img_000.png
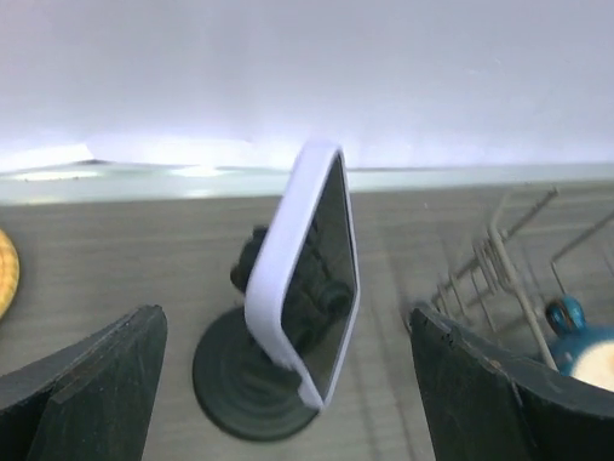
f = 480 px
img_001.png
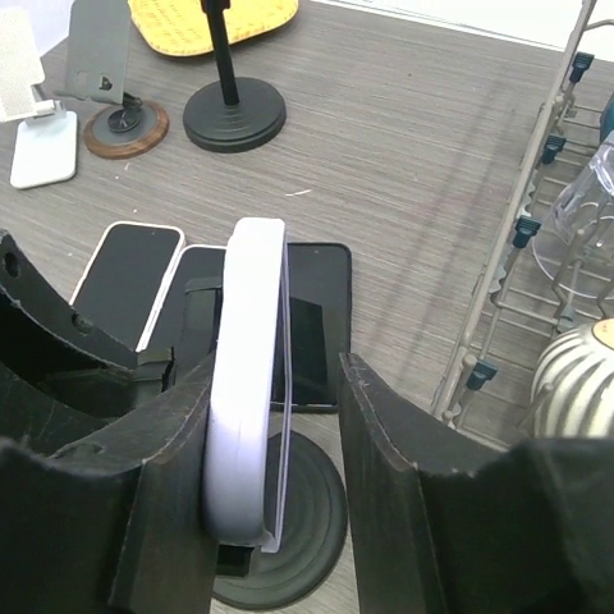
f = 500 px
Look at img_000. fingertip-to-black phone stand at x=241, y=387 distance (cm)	23.1
